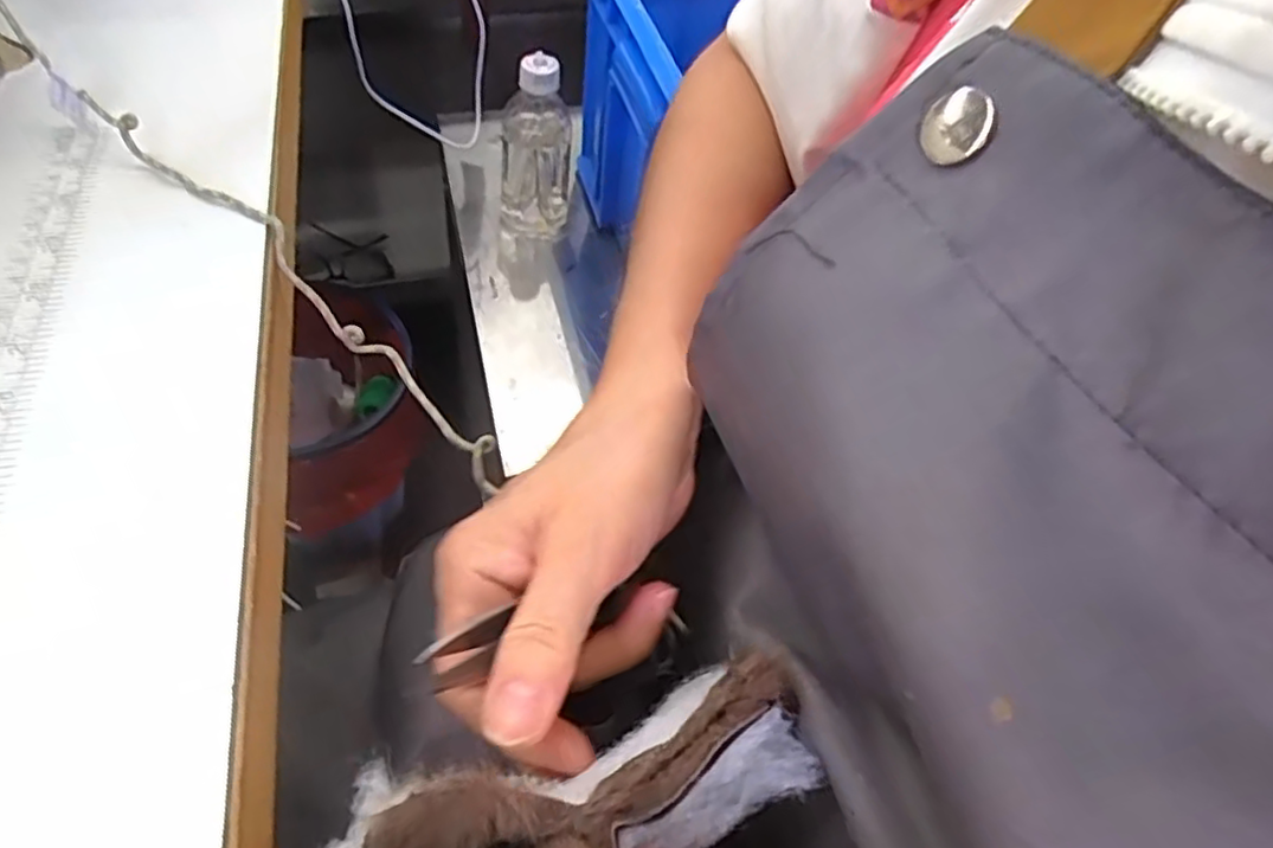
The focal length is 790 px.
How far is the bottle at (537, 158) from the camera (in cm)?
68.2
